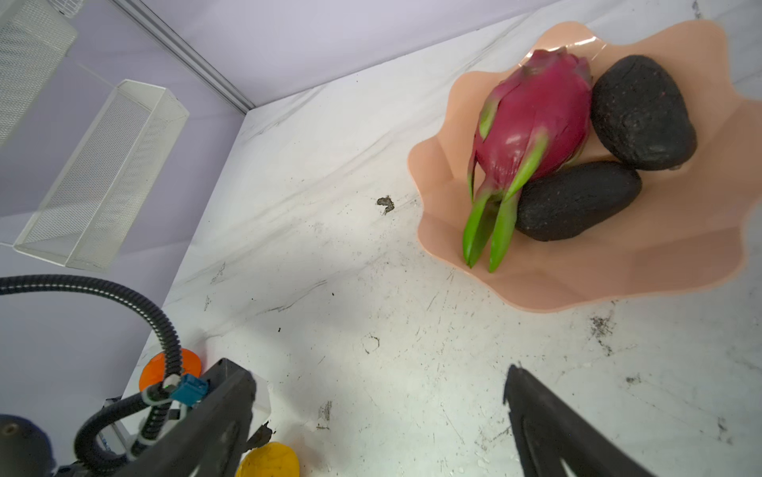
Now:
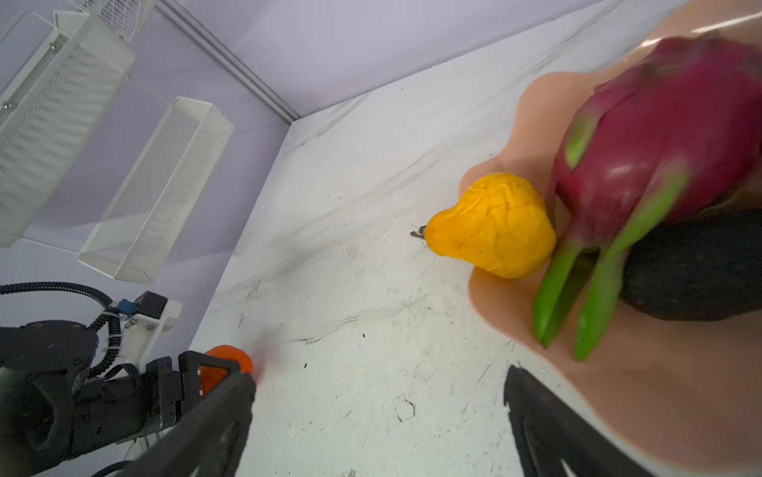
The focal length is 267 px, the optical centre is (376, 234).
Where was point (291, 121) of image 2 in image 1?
[246, 110]
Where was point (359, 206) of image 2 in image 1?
[322, 186]
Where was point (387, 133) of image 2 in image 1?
[345, 121]
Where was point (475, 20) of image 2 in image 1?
[417, 24]
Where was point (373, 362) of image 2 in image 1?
[342, 314]
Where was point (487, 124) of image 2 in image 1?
[429, 112]
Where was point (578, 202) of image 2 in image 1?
[488, 163]
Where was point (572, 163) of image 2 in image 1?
[483, 135]
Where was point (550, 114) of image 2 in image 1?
[472, 102]
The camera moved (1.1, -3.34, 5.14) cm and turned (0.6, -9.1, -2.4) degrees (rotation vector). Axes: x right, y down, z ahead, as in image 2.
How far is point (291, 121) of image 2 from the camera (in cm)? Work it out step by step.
Match in image 1: (246, 110)
Lens distortion: small, but non-square pixels can throw off triangulation
Estimated depth ≈ 76.2 cm
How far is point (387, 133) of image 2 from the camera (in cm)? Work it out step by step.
Match in image 1: (345, 121)
Lens distortion: small, but non-square pixels can throw off triangulation
Estimated depth ≈ 45.3 cm
